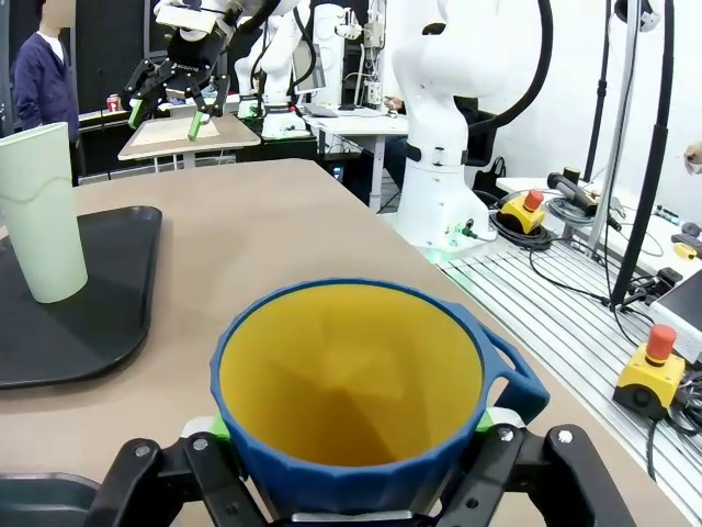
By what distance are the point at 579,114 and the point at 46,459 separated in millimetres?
2799

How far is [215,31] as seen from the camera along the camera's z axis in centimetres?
45.2

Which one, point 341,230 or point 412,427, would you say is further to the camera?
point 341,230

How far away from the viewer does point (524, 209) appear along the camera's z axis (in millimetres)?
809

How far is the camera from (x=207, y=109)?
0.499 meters

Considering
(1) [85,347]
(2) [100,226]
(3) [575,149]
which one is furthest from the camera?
(3) [575,149]

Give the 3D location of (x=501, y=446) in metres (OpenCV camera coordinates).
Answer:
(0.038, 0.044, 0.088)

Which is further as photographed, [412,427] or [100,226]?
[100,226]

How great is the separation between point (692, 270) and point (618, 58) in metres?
1.783

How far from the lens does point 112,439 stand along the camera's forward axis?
0.192 metres

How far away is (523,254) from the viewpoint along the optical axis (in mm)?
763

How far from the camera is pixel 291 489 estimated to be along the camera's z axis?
0.083 m

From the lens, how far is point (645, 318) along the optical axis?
561mm

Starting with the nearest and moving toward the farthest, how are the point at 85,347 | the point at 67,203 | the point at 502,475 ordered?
the point at 502,475 < the point at 85,347 < the point at 67,203

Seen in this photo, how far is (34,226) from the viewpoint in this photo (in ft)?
0.871

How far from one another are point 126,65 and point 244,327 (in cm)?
451.0

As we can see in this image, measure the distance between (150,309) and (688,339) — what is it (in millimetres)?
637

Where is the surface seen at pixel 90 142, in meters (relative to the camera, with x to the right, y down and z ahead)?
(-2.558, -1.256, 3.185)

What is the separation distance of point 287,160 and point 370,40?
4.003 metres

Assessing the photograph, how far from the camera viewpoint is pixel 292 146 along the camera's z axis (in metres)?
1.645

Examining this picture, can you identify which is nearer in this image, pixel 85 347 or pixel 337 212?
pixel 85 347

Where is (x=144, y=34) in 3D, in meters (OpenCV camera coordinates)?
(-2.181, -2.485, 3.281)

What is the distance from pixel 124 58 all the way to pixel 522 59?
12.386 ft
